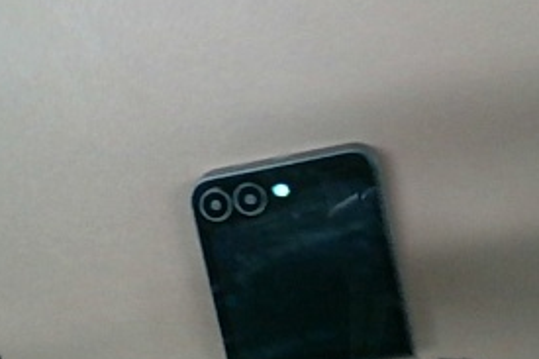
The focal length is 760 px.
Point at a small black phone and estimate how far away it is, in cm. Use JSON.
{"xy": [300, 261], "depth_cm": 29.0}
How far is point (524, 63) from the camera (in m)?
0.281
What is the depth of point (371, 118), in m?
0.290
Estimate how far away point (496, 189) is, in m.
0.287
